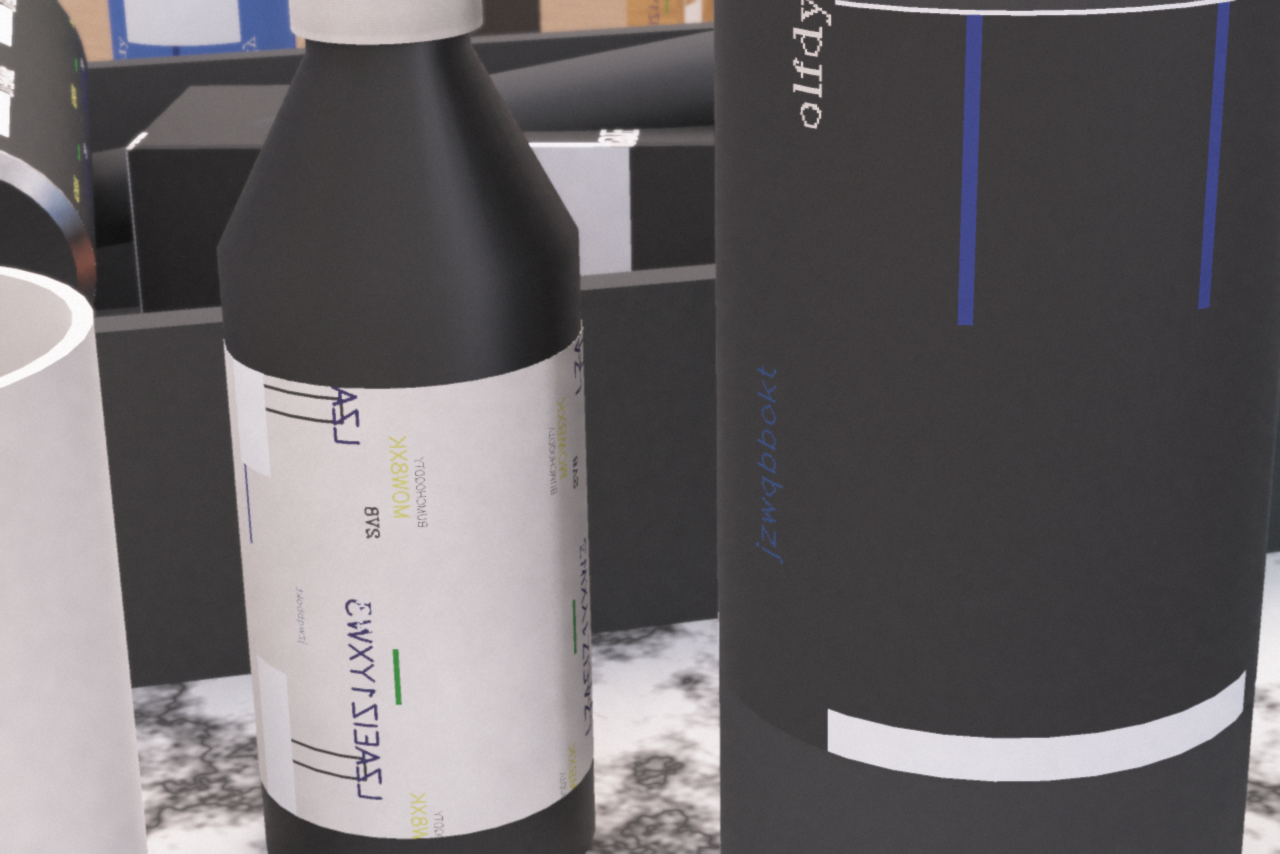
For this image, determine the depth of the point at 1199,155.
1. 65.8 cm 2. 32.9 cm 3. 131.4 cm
2. 32.9 cm
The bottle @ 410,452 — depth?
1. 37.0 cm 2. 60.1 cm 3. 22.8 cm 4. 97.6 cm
1. 37.0 cm
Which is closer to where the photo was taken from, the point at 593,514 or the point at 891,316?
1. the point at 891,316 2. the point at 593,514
1. the point at 891,316
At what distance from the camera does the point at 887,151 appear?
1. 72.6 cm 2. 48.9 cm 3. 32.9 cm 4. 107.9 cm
3. 32.9 cm
